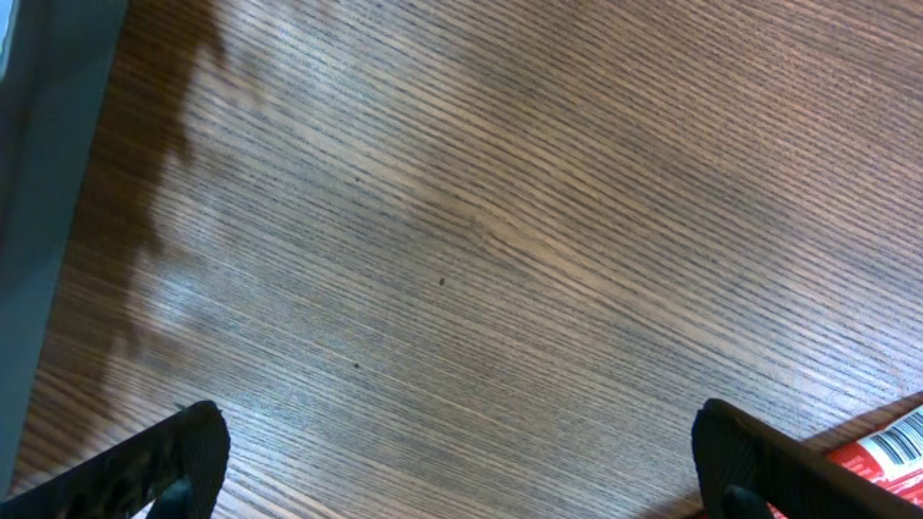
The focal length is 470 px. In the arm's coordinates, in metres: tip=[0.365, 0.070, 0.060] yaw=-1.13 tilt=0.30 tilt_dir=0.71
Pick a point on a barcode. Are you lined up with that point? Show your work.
Barcode: at (899, 440)
Spot straight below the gripper: (477, 321)
Gap right in the picture ≈ 0.143 m
Gap up in the picture ≈ -0.037 m
Picture right, in the arm's axes = (cos(yaw), sin(yaw)) = (cos(-1.13), sin(-1.13)) = (0.427, -0.904)
Picture up, in the arm's axes = (-sin(yaw), cos(yaw)) = (0.904, 0.427)
Move = gap right × picture right + gap up × picture up = 0.143 × (0.427, -0.904) + (-0.037) × (0.904, 0.427) = (0.028, -0.145) m
Goal = tip + move = (0.365, 0.070) + (0.028, -0.145) = (0.393, -0.075) m
Length of the move = √(0.028² + (-0.145)²) = 0.148 m
Lined up (within 0.02 m)? 0.148 ≥ 0.02, so no
